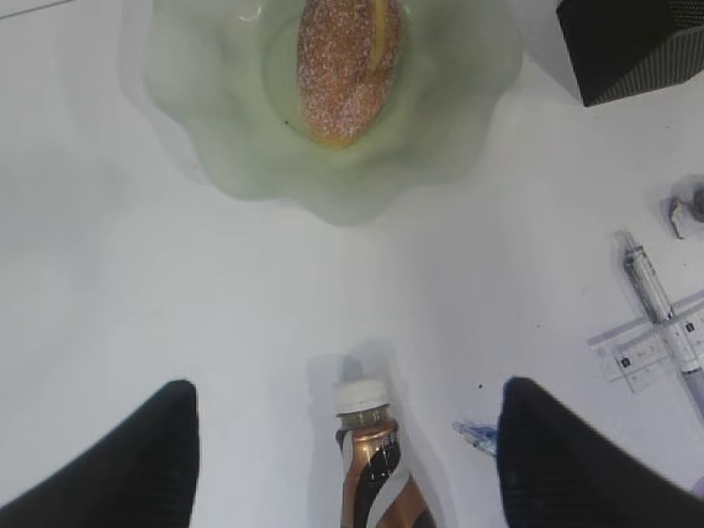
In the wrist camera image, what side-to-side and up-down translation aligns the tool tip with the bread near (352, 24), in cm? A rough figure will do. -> 0 to the right, 7 up
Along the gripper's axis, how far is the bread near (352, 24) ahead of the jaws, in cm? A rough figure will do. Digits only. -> 27
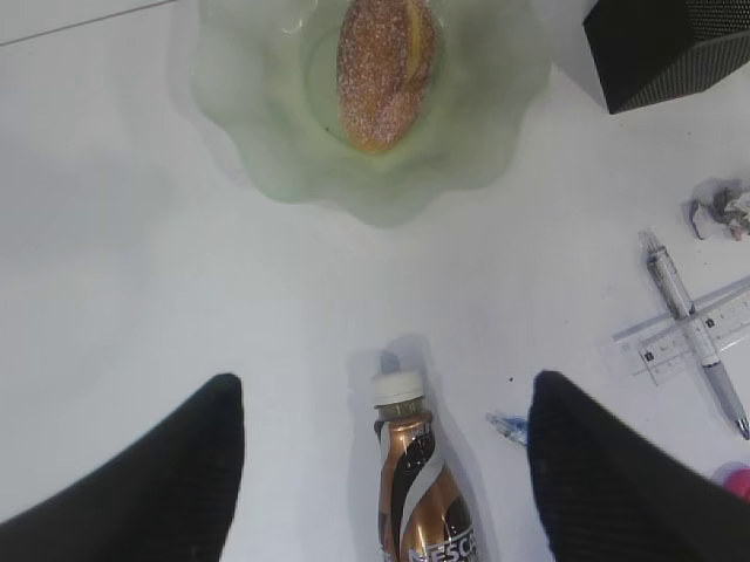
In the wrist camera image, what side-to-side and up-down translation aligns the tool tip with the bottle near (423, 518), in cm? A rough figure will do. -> 2 to the right, 18 down
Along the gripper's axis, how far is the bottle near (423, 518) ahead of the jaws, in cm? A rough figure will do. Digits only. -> 15
